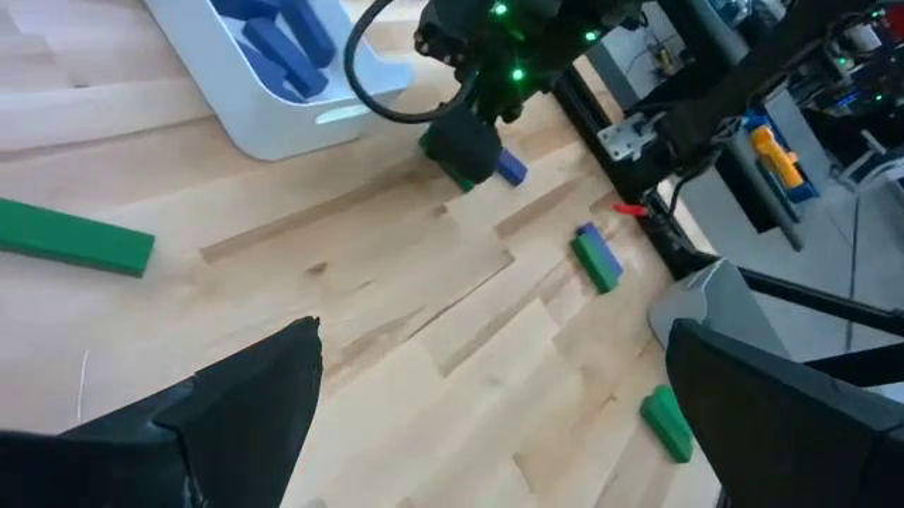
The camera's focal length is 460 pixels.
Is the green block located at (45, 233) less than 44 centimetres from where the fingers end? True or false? True.
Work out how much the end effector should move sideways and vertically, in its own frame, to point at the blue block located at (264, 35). Left by 17.3 centimetres and up by 10.1 centimetres.
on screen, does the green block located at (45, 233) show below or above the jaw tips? Above.
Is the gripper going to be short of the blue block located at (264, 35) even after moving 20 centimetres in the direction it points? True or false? True.
